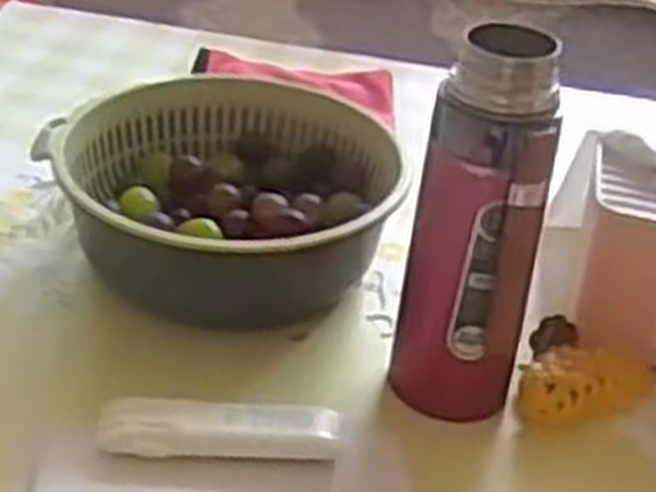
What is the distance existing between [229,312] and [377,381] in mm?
107

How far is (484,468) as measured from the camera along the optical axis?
63.8 centimetres

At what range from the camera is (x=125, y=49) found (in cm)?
106.3

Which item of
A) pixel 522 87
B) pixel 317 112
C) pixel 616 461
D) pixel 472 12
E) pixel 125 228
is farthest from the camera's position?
pixel 472 12

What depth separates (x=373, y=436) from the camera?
63.5cm

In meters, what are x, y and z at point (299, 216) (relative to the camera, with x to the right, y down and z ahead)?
(-0.019, -0.019, 0.755)

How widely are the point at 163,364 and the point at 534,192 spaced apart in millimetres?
252

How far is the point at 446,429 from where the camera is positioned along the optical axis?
2.164 ft

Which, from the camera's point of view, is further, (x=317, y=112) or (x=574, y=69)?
(x=574, y=69)

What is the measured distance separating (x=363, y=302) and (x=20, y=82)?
0.421 m

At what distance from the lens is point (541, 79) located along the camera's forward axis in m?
0.569

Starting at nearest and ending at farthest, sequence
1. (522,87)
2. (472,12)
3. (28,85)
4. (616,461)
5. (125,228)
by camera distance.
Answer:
(522,87)
(616,461)
(125,228)
(28,85)
(472,12)

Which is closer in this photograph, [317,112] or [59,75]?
[317,112]

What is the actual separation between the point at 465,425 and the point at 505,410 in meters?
0.025

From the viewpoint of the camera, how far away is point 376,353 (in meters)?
0.708

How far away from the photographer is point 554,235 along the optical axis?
0.826m

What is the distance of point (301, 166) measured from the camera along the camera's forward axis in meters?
0.814

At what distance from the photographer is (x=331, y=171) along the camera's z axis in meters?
0.805

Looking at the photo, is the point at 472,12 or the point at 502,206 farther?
the point at 472,12

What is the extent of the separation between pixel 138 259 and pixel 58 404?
10.7cm

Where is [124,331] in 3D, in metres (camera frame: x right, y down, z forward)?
(-0.127, 0.054, 0.714)

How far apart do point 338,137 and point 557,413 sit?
0.880 feet

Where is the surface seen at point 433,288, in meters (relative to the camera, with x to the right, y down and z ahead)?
(0.056, 0.023, 0.627)
